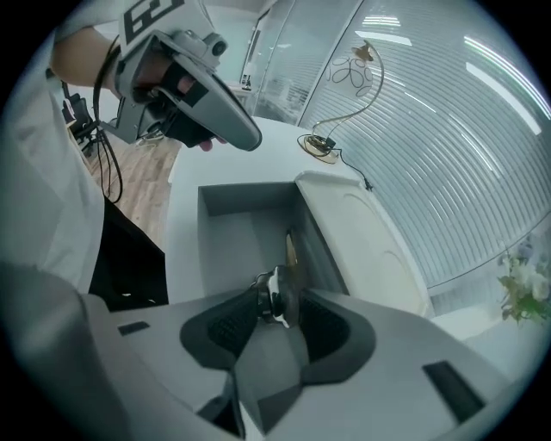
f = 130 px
Question: What's the distance to the point at (305, 103) from the camera position, in mm?
Answer: 640 millimetres

Question: Along the viewing direction, how far away is the point at (200, 108), in mm?
Answer: 74 millimetres

Question: camera to the point at (239, 164) distance pls
Report lengths in mm.
Answer: 273 millimetres

Question: Distance from the point at (239, 164) to the point at (170, 218), in mm?
Answer: 184 millimetres

Question: Which of the two, the point at (170, 218) or the point at (256, 136), is further from the camera?
Answer: The point at (170, 218)

Question: Estimate the distance between the camera and the point at (206, 221). Report lengths in mm.
Answer: 152 millimetres

Question: The point at (362, 213) — depth, in mm?
Answer: 174 millimetres

